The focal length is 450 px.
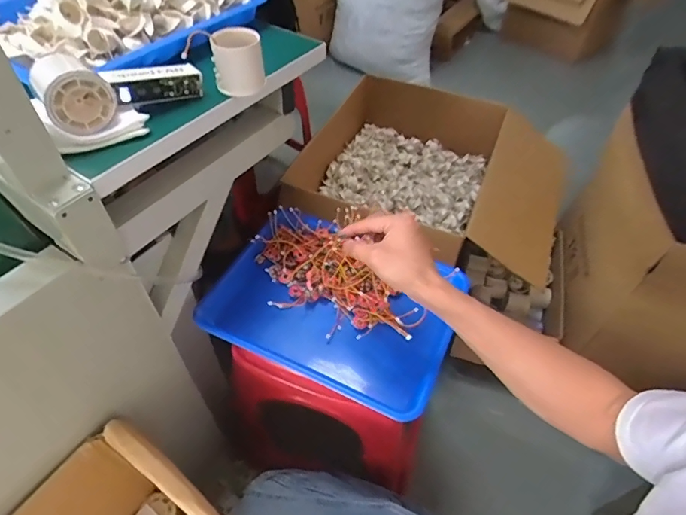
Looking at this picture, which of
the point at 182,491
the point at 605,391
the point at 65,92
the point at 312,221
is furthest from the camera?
the point at 312,221

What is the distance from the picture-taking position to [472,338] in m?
0.488

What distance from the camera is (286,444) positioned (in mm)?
848

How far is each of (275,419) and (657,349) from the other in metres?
0.735

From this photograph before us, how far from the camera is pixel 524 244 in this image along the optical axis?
5.178ft

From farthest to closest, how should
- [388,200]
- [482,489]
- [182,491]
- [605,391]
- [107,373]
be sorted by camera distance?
[388,200] → [482,489] → [107,373] → [182,491] → [605,391]

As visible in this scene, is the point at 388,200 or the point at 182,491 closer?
the point at 182,491

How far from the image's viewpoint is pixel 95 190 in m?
0.397

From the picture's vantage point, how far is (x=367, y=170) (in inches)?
50.16

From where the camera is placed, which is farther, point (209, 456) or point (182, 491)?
point (209, 456)

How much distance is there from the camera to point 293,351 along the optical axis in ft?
2.031

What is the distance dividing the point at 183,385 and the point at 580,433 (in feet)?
1.738

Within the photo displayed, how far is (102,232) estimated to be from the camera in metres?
0.416

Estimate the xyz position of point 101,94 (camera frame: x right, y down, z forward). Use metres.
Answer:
(-0.221, -0.149, 0.410)

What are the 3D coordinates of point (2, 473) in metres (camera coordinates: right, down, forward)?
(-0.391, 0.248, 0.515)

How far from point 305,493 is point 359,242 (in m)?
0.377

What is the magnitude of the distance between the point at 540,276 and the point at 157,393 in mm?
1437

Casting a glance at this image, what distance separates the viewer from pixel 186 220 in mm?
562

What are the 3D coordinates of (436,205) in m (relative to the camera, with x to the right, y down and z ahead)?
(0.242, -0.133, 1.160)

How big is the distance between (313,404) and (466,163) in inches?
35.63

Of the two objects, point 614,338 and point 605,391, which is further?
point 614,338

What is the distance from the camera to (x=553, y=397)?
0.464 meters

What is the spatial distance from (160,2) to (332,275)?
1.335 feet
